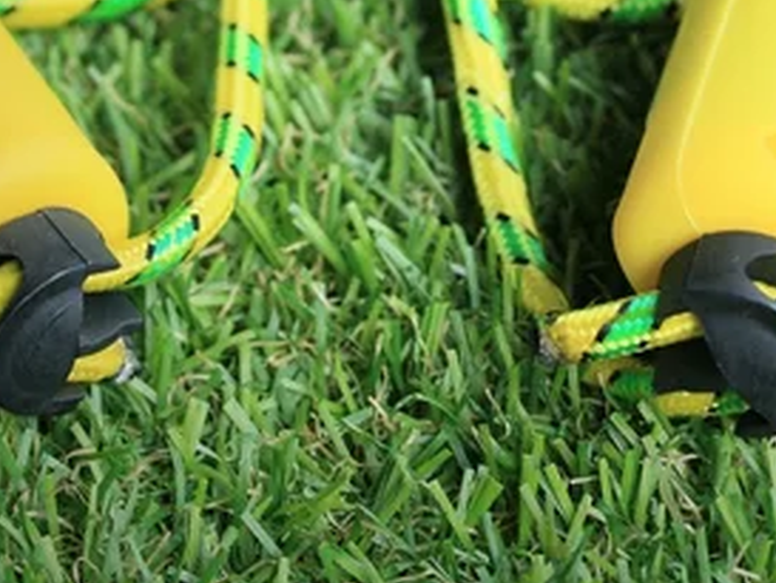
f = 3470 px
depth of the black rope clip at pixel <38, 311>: 380 mm
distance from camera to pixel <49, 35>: 444 mm
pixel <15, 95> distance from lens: 393 mm
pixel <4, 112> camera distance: 389 mm
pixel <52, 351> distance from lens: 382 mm
